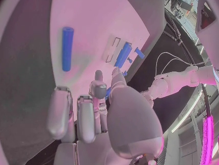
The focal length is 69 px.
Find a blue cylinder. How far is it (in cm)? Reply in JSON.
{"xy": [68, 47], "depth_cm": 6.9}
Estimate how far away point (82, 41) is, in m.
0.093
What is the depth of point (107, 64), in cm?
19.3
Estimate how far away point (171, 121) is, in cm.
88.2
